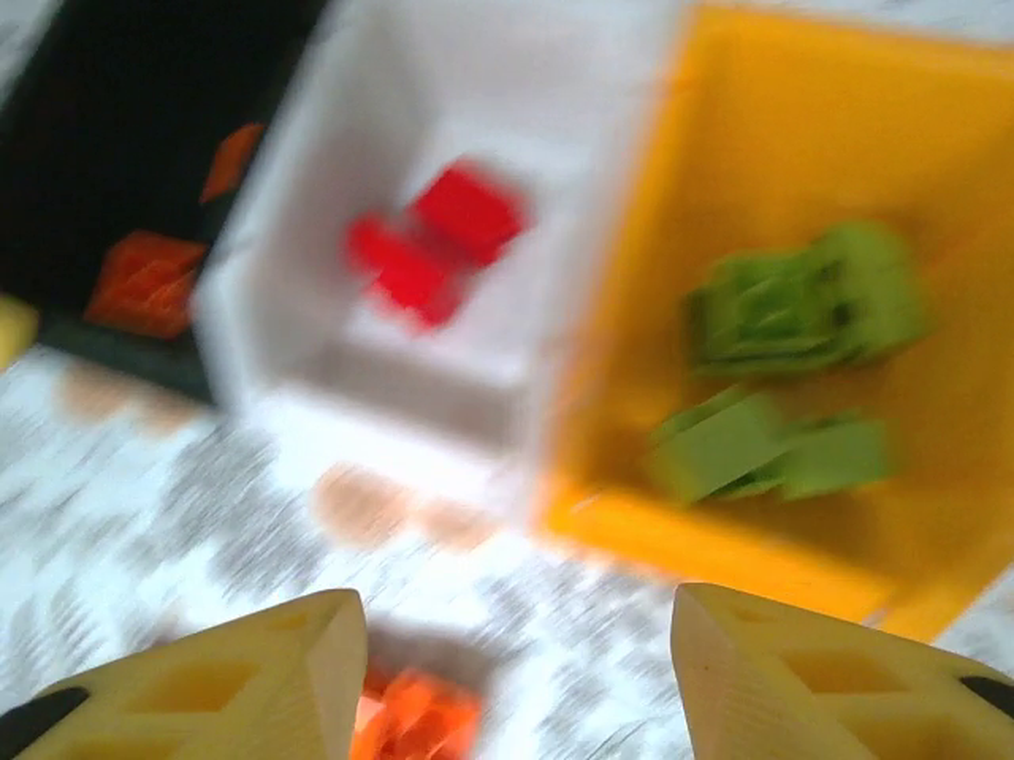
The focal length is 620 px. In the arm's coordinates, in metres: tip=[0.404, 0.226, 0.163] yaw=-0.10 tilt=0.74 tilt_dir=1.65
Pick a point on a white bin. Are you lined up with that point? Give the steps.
White bin: at (300, 315)
Spot straight below the gripper: (580, 583)
Error right in the image ≈ -0.098 m
Error up in the image ≈ 0.100 m
Image right, in the arm's axes = (cos(yaw), sin(yaw)) = (cos(-0.10), sin(-0.10)) = (0.995, -0.100)
Image up, in the arm's axes = (-sin(yaw), cos(yaw)) = (0.100, 0.995)
Move = error right × image right + error up × image up = -0.098 × (0.995, -0.100) + 0.100 × (0.100, 0.995) = (-0.088, 0.109) m
Target = tip + move = (0.404, 0.226) + (-0.088, 0.109) = (0.316, 0.335) m
Length of the move = √((-0.088)² + 0.109²) = 0.140 m
Lined up (within 0.02 m)? 0.140 ≥ 0.02, so no
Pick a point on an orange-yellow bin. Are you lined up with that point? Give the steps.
Orange-yellow bin: at (713, 524)
Spot straight below the gripper: (580, 583)
Error right in the image ≈ 0.044 m
Error up in the image ≈ 0.019 m
Image right, in the arm's axes = (cos(yaw), sin(yaw)) = (cos(-0.10), sin(-0.10)) = (0.995, -0.100)
Image up, in the arm's axes = (-sin(yaw), cos(yaw)) = (0.100, 0.995)
Move = error right × image right + error up × image up = 0.044 × (0.995, -0.100) + 0.019 × (0.100, 0.995) = (0.046, 0.015) m
Target = tip + move = (0.404, 0.226) + (0.046, 0.015) = (0.450, 0.241) m
Length of the move = √(0.046² + 0.015²) = 0.048 m
Lined up (within 0.02 m)? 0.048 ≥ 0.02, so no
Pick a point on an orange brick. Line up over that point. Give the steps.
Orange brick: at (411, 722)
Spot straight below the gripper: (580, 583)
Error right in the image ≈ -0.058 m
Error up in the image ≈ -0.043 m
Image right, in the arm's axes = (cos(yaw), sin(yaw)) = (cos(-0.10), sin(-0.10)) = (0.995, -0.100)
Image up, in the arm's axes = (-sin(yaw), cos(yaw)) = (0.100, 0.995)
Move = error right × image right + error up × image up = -0.058 × (0.995, -0.100) + (-0.043) × (0.100, 0.995) = (-0.062, -0.037) m
Target = tip + move = (0.404, 0.226) + (-0.062, -0.037) = (0.342, 0.189) m
Length of the move = √((-0.062)² + (-0.037)²) = 0.072 m
Lined up already (within 0.02 m)? 0.072 ≥ 0.02, so no
